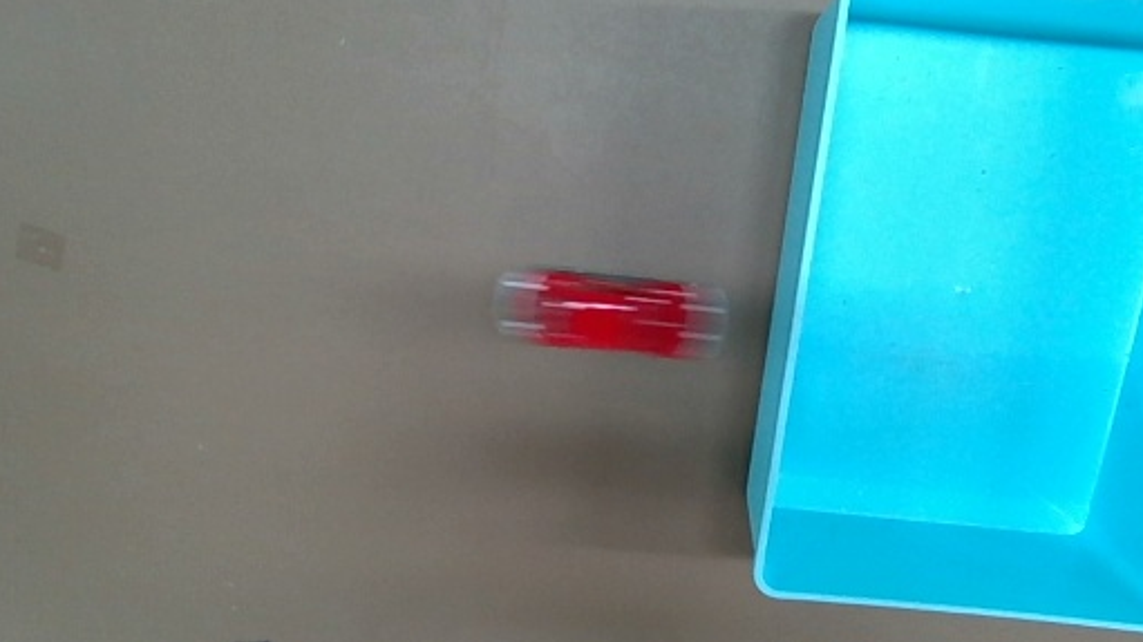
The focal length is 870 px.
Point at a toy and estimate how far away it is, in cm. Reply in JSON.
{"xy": [609, 316], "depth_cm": 48.9}
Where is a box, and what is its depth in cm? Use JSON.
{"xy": [1014, 287], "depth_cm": 52.2}
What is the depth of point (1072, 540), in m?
0.547
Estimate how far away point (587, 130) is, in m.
0.507
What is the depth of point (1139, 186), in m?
0.507
